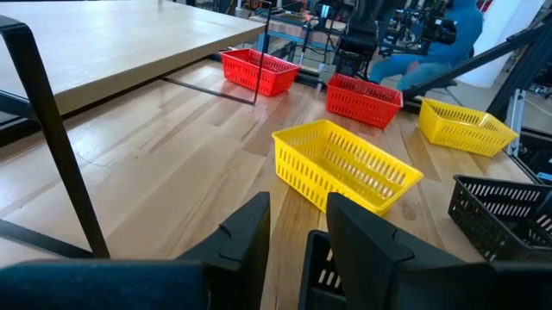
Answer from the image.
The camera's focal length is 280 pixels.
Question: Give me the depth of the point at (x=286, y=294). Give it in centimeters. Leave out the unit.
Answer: 23.0

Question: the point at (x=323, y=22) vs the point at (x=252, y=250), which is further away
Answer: point at (x=323, y=22)

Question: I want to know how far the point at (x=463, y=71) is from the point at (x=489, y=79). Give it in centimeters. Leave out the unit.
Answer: 294.7

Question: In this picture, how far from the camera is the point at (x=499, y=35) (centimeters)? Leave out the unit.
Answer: 312.8

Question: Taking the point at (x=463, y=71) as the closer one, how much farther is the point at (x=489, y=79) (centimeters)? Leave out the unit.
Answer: 225.8

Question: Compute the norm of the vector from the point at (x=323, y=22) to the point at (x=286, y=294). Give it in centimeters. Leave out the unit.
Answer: 169.0

